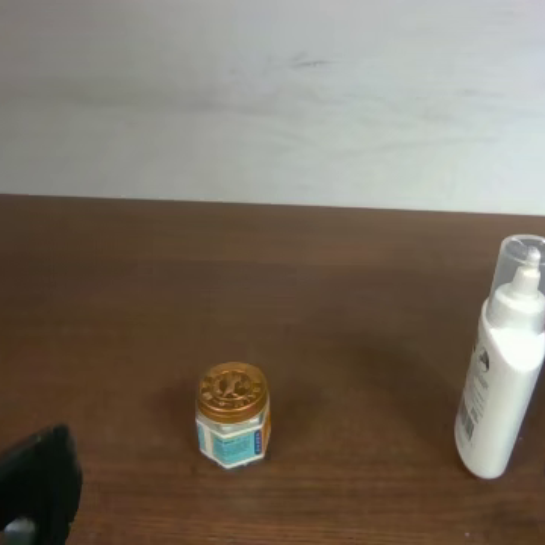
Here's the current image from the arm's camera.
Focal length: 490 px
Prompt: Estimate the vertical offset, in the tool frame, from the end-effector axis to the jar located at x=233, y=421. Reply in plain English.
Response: The up/down offset of the jar located at x=233, y=421 from the tool axis, in gripper coordinates, is 11.7 cm down.

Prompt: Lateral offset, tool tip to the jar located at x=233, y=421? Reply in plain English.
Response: For the fingers to line up with the jar located at x=233, y=421, the hand should shift 4.7 cm left.

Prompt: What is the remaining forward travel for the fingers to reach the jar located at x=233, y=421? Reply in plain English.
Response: The fingertips would draw even with the jar located at x=233, y=421 after a forward move of 13.3 cm.

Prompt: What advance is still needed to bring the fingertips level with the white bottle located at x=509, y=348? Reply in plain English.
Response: In the pointing direction, the distance still to close between the jaws and the white bottle located at x=509, y=348 is 12.7 cm.

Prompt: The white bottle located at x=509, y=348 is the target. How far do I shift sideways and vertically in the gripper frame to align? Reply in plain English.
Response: Aligning the claw with the white bottle located at x=509, y=348 in the tool frame takes 9.2 cm right and 6.5 cm down.

